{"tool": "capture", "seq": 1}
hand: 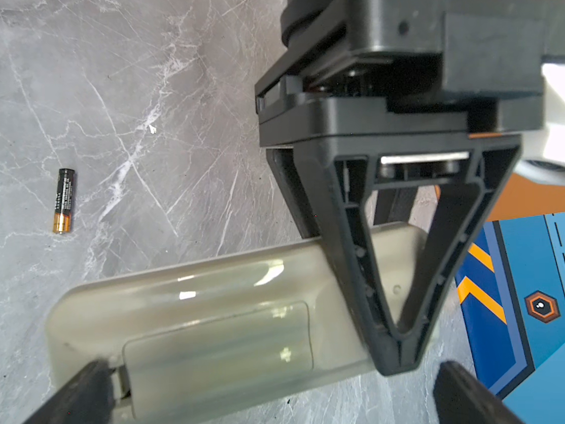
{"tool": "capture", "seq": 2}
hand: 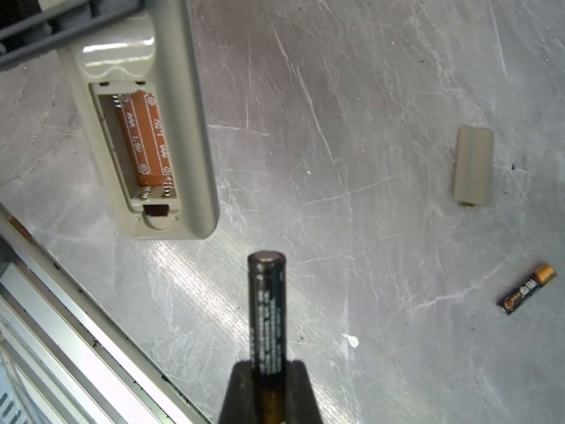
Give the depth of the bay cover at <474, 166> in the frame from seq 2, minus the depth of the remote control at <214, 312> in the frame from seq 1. 15.3 centimeters
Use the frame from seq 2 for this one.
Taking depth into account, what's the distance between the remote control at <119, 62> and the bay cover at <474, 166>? 24.6 centimeters
